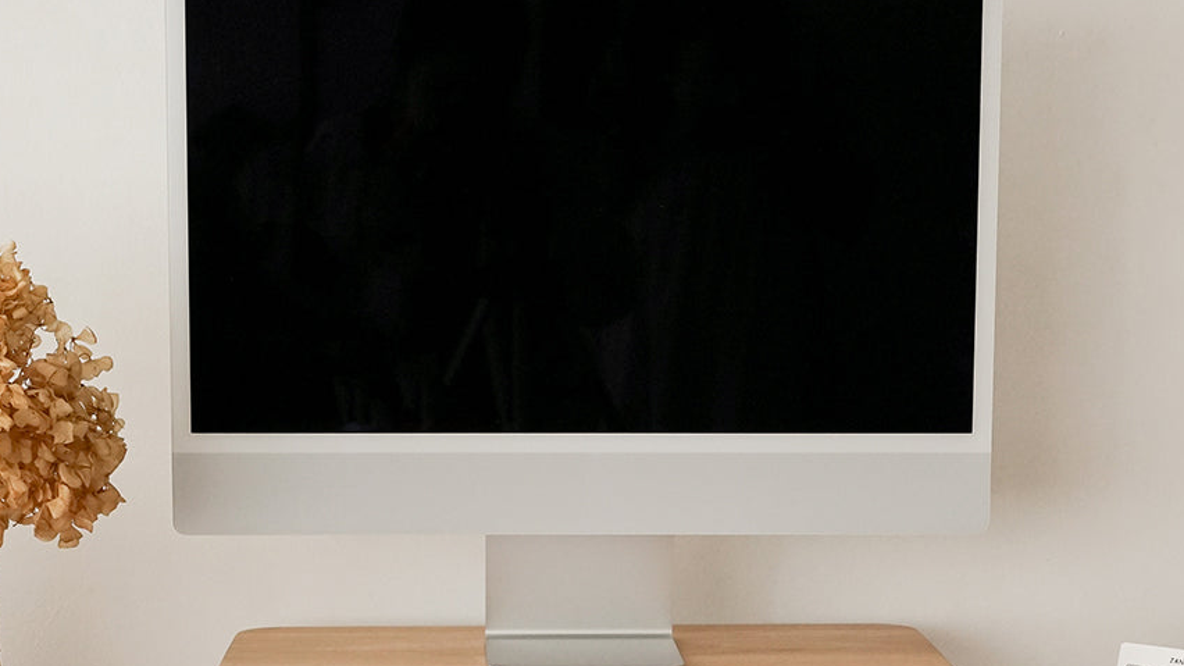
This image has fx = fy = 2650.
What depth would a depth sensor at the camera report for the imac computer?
Approx. 1.68 m

